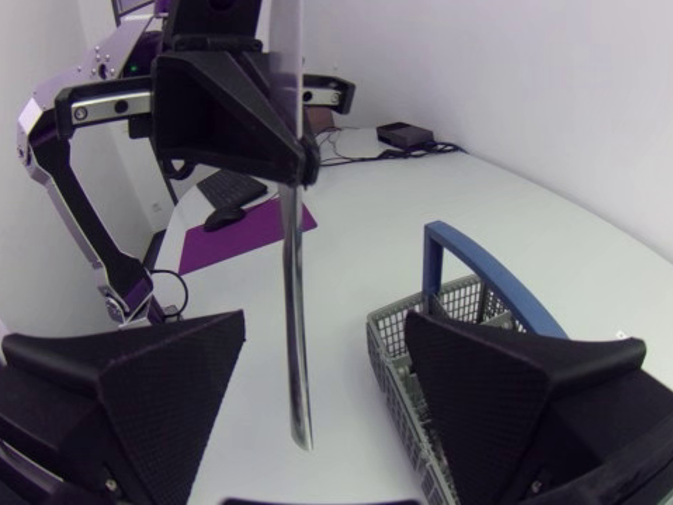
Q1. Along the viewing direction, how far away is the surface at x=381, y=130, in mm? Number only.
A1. 1174

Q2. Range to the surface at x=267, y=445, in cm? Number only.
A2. 32.8

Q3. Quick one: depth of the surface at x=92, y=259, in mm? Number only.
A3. 371

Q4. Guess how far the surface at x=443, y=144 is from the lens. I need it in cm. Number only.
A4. 100.8

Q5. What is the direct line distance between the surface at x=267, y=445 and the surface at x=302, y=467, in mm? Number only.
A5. 55

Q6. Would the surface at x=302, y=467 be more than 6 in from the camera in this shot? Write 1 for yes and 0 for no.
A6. 1

